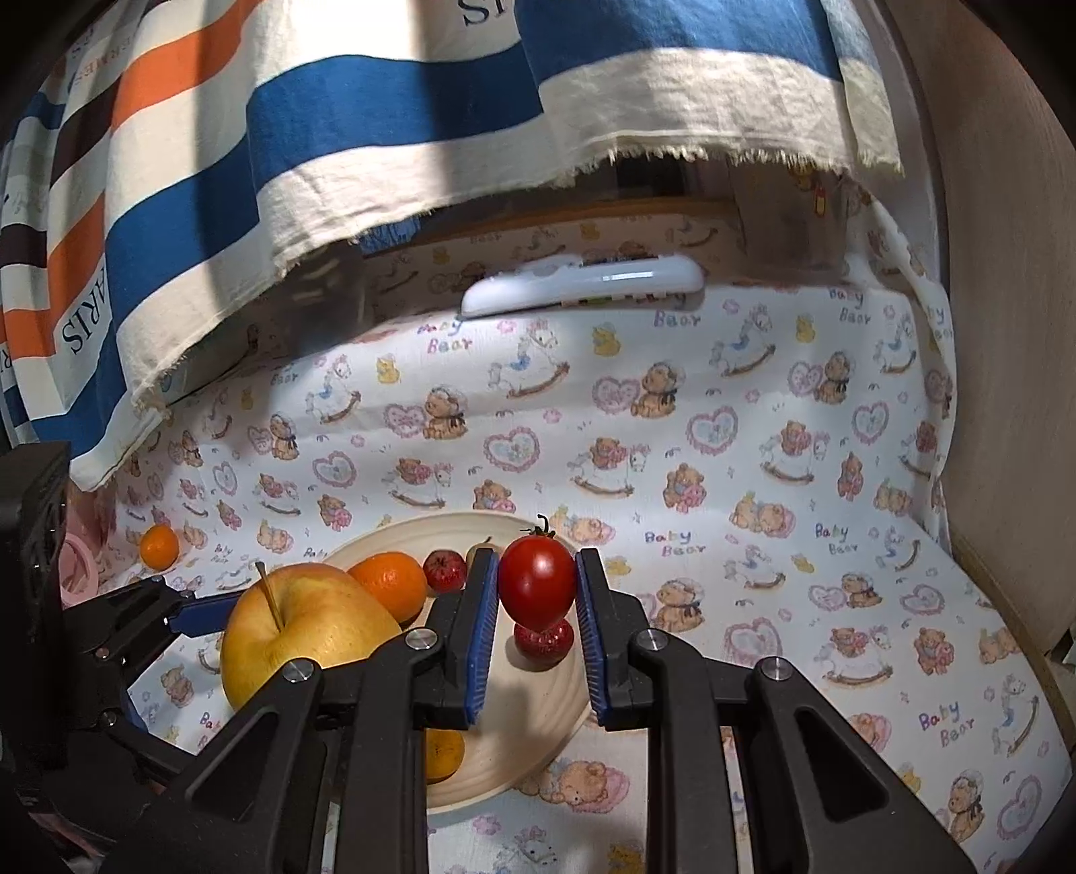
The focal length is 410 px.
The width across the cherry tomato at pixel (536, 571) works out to 2.5 cm.
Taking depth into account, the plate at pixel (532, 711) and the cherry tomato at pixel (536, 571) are 9.1 cm apart.
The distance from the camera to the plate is 15.6 cm.
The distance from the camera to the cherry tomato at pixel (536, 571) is 11.3 cm.
